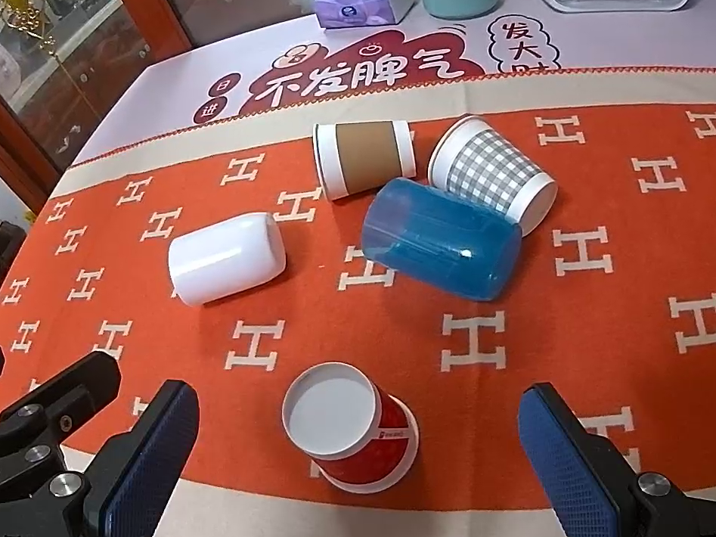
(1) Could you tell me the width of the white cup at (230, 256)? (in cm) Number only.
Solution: 6.2
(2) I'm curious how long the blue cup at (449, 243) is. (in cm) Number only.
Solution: 11.3
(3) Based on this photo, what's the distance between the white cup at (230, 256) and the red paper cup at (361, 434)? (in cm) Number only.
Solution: 20.4
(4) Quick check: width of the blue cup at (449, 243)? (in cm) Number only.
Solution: 6.5
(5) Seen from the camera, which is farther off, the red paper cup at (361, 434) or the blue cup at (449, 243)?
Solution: blue cup
